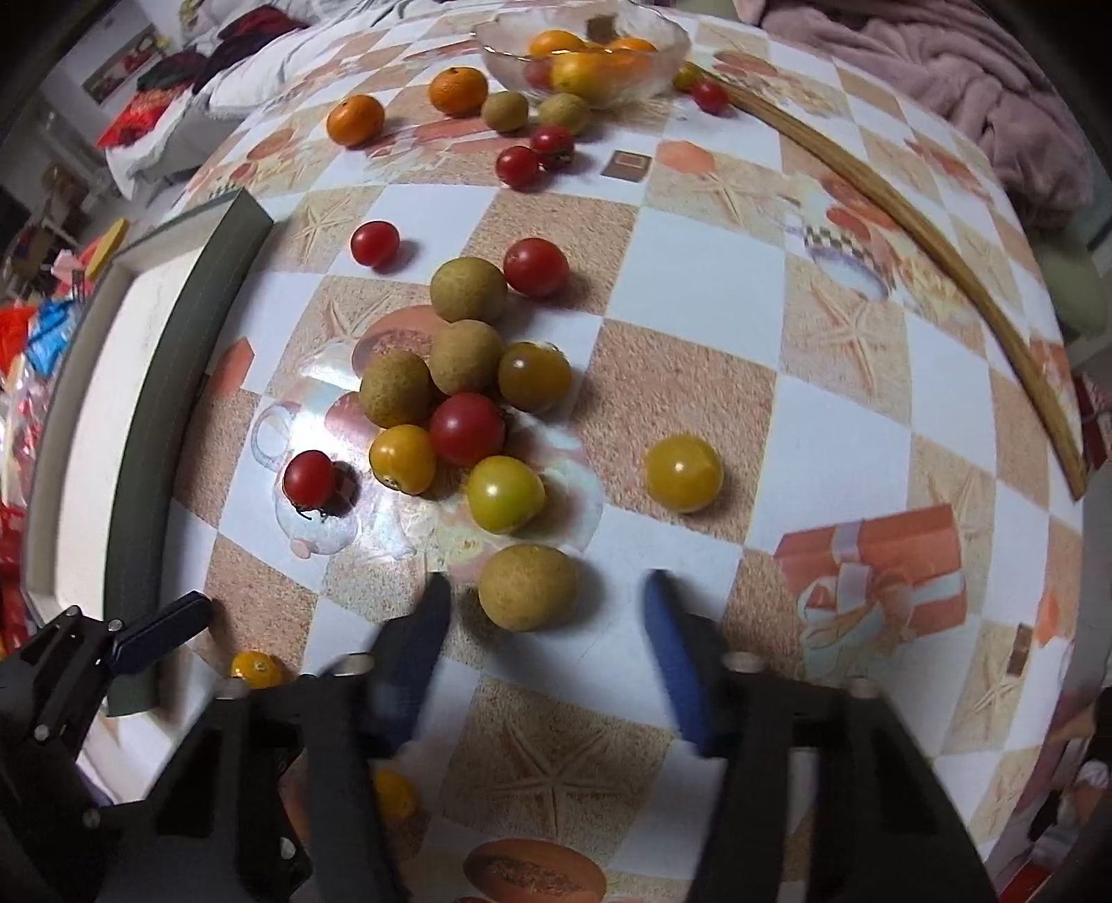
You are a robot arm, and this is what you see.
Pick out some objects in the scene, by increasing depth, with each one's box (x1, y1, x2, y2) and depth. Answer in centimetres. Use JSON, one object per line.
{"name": "yellow cherry tomato", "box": [374, 768, 420, 825], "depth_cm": 10.3}
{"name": "brown round fruit", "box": [478, 544, 579, 631], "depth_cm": 10.8}
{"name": "yellow cherry tomato", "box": [644, 434, 724, 513], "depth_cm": 11.3}
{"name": "yellow-green tomato", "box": [466, 456, 546, 534], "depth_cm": 11.6}
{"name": "red cherry tomato", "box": [430, 392, 505, 467], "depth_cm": 12.2}
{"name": "yellow cherry tomato", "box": [369, 424, 436, 495], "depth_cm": 12.2}
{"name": "brown round fruit", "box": [428, 320, 505, 395], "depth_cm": 12.4}
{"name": "brown round fruit", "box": [359, 348, 432, 429], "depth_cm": 12.7}
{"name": "brown round fruit", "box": [430, 256, 508, 323], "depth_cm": 12.8}
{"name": "red cherry tomato", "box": [282, 450, 336, 511], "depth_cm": 12.8}
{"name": "red cherry tomato", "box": [502, 238, 570, 297], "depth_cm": 13.1}
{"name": "red cherry tomato", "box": [350, 221, 400, 267], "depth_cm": 14.9}
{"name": "red cherry tomato", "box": [530, 125, 575, 170], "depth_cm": 15.0}
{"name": "red cherry tomato", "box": [496, 145, 541, 190], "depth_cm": 15.1}

